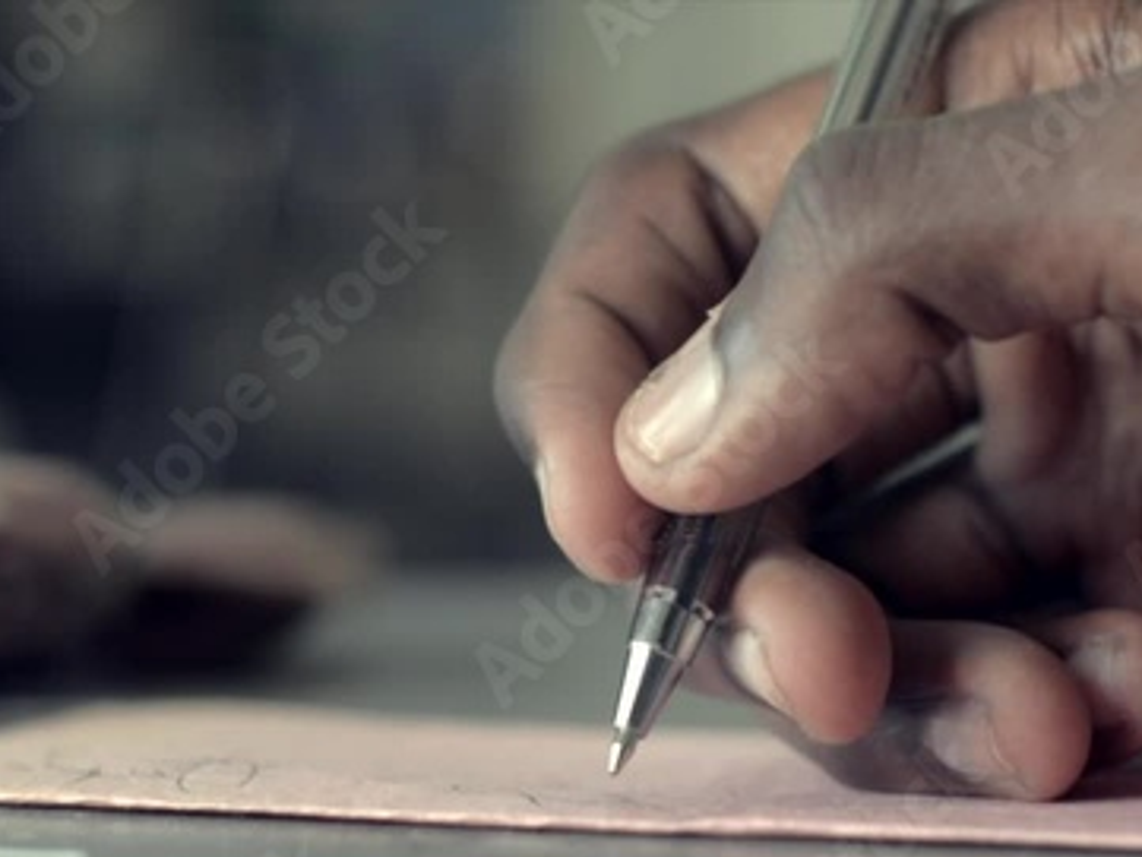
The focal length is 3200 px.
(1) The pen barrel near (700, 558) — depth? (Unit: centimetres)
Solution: Roughly 34.3 centimetres.
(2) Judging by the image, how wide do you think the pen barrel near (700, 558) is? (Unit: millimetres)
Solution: Probably around 10 millimetres.
